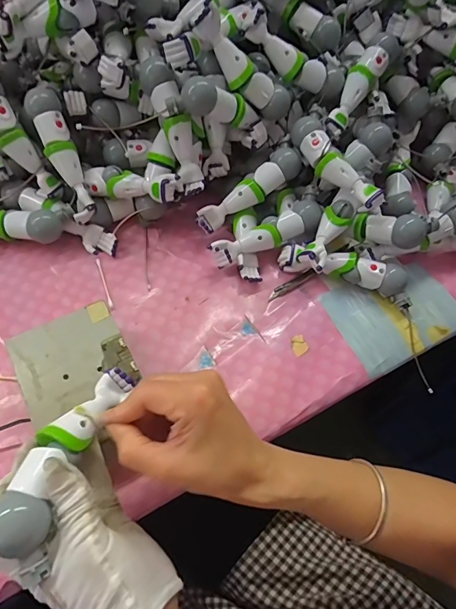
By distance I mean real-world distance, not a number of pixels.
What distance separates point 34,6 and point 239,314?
376mm

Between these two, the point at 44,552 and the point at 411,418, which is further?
the point at 411,418

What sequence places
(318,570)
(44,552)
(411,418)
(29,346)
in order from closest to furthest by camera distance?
(44,552) → (29,346) → (318,570) → (411,418)

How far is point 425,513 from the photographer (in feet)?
1.002

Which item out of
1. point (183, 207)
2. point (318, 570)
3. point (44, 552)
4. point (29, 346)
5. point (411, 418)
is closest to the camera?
point (44, 552)

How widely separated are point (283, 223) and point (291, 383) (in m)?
0.180

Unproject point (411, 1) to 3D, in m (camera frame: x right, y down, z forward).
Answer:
(0.213, -0.352, 0.482)

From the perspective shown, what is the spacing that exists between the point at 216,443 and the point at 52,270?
1.009ft

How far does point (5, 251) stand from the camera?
19.21 inches

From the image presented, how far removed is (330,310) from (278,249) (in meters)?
0.094

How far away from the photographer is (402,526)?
1.007ft

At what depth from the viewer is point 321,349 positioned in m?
0.436

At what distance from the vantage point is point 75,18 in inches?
16.89

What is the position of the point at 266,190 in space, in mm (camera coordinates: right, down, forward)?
(45, -132, 480)

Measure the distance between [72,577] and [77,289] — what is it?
291mm

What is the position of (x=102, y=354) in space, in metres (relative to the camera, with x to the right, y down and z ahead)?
(-0.109, 0.043, 0.361)

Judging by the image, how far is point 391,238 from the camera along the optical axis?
1.493 feet

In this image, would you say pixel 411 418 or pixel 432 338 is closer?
pixel 432 338

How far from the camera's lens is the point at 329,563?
44.1 cm

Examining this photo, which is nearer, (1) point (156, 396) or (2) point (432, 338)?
(1) point (156, 396)

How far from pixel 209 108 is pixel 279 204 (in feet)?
0.448

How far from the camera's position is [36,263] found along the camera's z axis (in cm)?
47.6

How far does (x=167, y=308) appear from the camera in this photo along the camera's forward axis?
452mm
